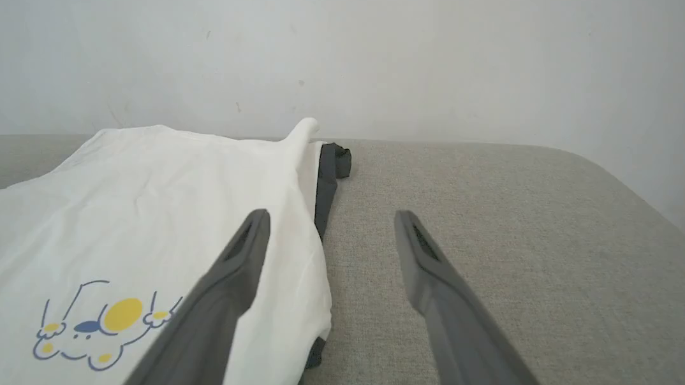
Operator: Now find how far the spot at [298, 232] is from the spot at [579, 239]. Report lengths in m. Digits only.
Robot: 0.25
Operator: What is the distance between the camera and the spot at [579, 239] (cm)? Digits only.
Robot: 28
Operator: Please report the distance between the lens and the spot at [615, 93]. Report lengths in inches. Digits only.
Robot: 21
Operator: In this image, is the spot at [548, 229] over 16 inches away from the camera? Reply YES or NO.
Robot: NO
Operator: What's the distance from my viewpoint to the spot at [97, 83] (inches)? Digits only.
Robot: 23
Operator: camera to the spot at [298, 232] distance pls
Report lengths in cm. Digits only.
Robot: 22
